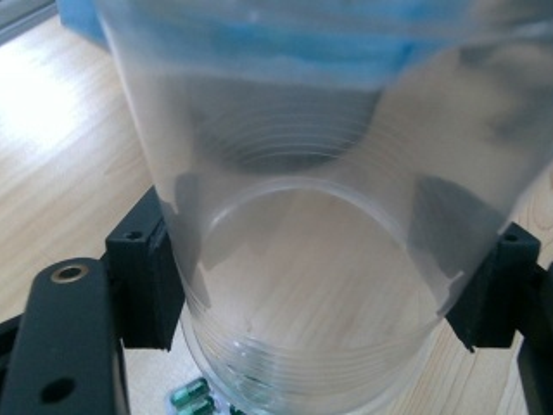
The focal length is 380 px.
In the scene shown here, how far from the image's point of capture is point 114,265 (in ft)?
0.255

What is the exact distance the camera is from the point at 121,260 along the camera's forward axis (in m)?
0.077

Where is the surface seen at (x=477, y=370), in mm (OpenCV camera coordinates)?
(116, 94, 213)

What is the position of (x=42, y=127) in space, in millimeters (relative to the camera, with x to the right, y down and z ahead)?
(-198, -68, 318)

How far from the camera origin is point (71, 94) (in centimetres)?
33.9

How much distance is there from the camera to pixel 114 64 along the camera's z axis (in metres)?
0.359

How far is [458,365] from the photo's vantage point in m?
0.215

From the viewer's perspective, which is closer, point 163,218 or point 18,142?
point 163,218

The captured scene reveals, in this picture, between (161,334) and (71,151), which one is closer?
(161,334)

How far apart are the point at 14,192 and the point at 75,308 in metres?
0.273

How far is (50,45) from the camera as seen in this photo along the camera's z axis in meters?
0.378

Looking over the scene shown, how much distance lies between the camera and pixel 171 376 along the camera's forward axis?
0.702 feet

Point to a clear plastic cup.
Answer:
(313, 260)

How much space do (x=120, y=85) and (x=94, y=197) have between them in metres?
0.124

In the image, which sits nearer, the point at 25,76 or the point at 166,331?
the point at 166,331

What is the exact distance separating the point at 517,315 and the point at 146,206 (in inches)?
3.45

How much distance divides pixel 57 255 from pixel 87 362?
0.234m

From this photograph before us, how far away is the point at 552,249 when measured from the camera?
0.253 meters
